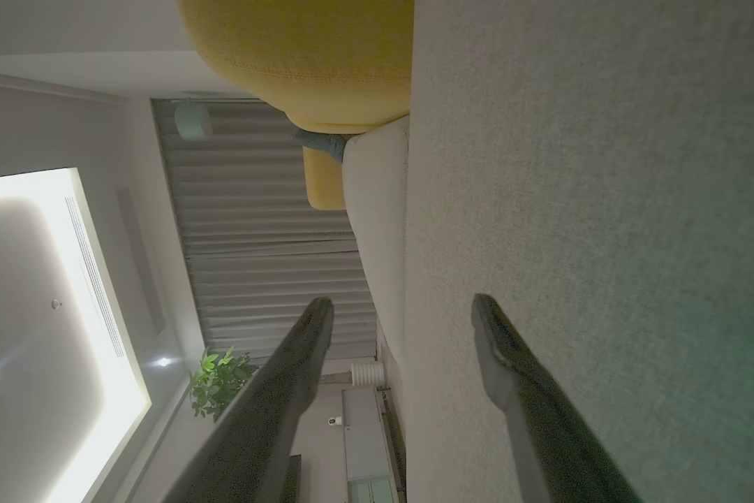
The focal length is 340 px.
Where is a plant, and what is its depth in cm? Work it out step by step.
Position in the image: (221, 376)
Endpoints: (193, 408), (233, 357)
Size in the image = sqrt((233 - 193)^2 + (408 - 357)^2) = 65 px
True size: about 61.6 cm
Distance from the camera = focal length * true size / size in the image = 340 * 61.6 / 65 = 322.2 cm
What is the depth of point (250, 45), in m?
0.454
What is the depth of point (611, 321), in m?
0.118
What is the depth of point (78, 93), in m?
2.504
